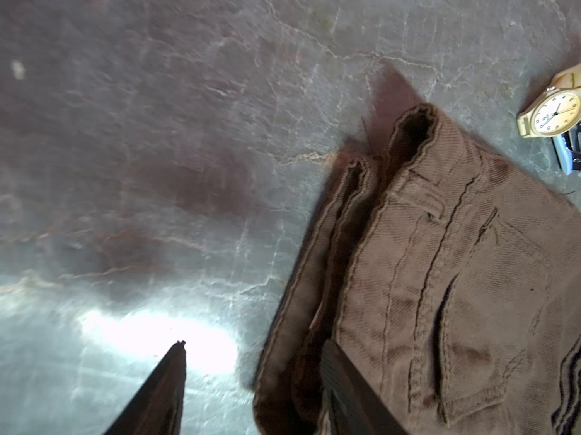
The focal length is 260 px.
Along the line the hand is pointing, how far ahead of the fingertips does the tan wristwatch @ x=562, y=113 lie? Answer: 13.3 cm.
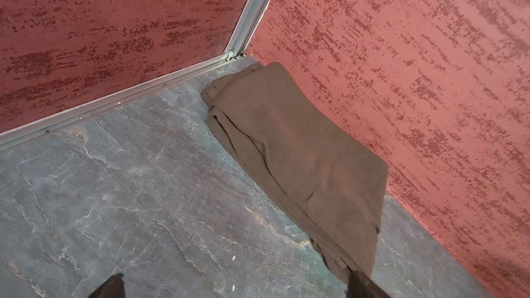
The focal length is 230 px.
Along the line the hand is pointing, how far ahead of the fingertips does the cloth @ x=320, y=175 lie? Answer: 24.4 cm.
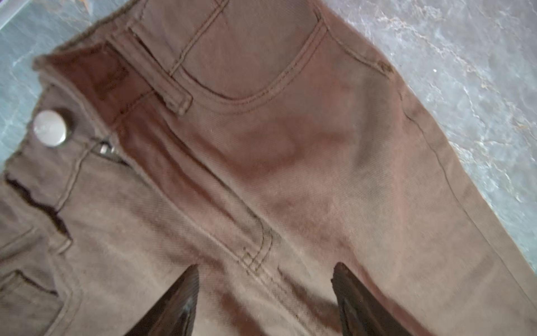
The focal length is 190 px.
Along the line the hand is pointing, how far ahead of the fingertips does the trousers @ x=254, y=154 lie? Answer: 7.9 cm.
